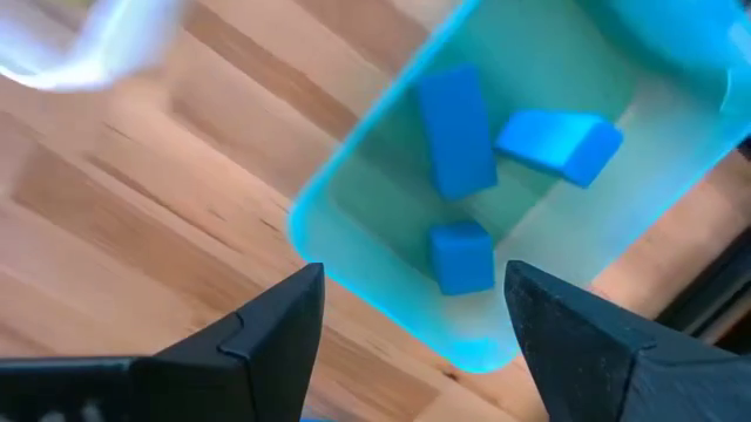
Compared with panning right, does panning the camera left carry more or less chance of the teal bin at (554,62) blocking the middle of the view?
less
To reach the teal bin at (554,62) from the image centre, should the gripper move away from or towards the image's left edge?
away from
